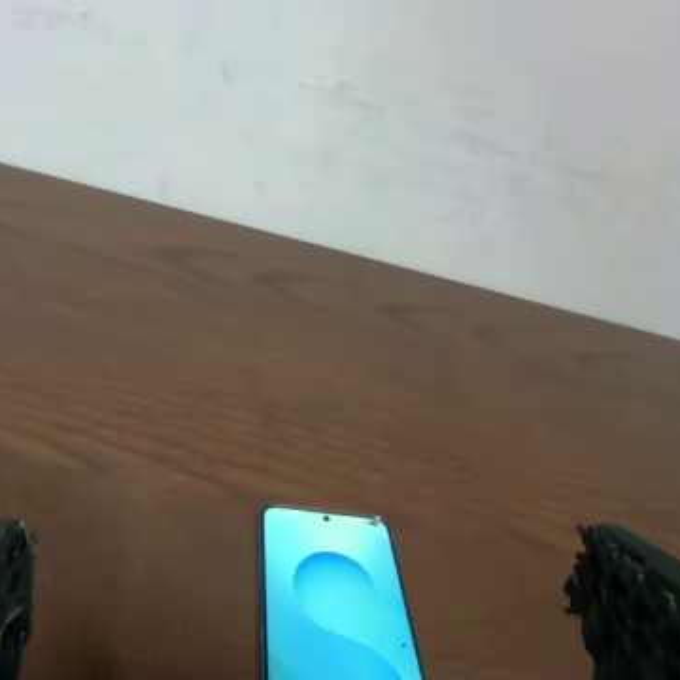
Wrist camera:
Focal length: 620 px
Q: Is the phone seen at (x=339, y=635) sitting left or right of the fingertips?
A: The answer is right.
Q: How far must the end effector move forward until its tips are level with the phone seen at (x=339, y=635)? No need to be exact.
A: The phone seen at (x=339, y=635): 11 cm.
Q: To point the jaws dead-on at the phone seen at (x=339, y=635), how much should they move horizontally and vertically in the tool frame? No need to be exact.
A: You'd move 2 cm to the right and 15 cm down.
